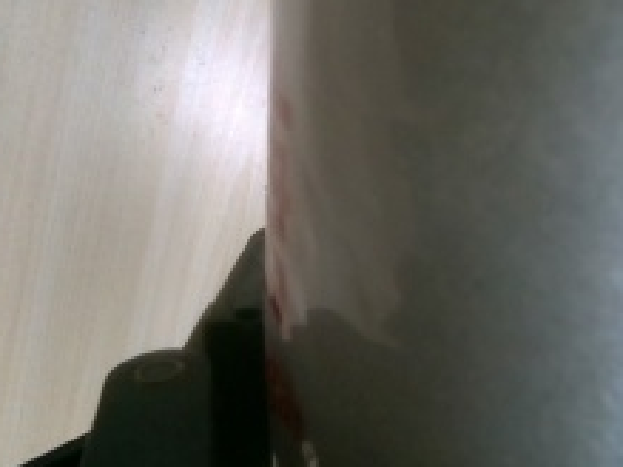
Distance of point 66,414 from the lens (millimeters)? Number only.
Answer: 233
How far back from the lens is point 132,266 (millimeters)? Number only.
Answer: 244
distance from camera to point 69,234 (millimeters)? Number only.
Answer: 210
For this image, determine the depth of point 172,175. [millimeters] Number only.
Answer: 253
